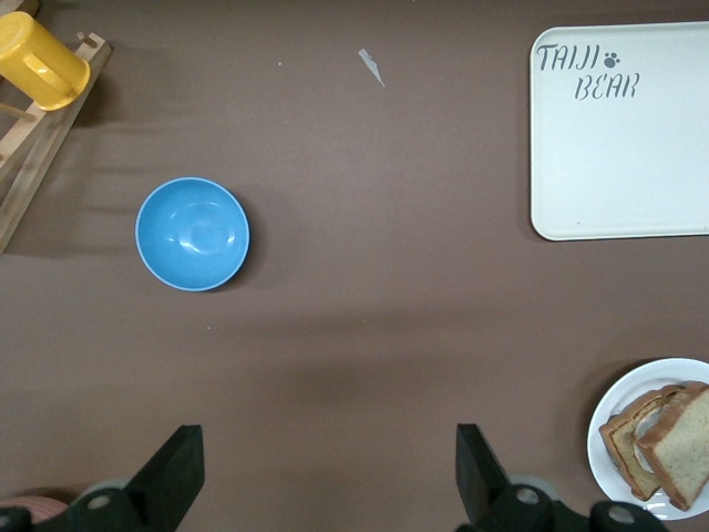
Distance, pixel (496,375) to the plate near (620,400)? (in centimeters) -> 16.7 cm
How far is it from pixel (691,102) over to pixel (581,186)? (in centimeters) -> 17.4 cm
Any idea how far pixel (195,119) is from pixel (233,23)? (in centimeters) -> 12.7 cm
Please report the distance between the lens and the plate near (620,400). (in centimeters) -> 56.6 cm
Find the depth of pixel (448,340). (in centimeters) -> 57.0 cm
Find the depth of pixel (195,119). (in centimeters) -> 54.2 cm
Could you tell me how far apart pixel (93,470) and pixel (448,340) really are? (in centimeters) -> 51.4 cm
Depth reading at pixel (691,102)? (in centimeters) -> 54.5 cm
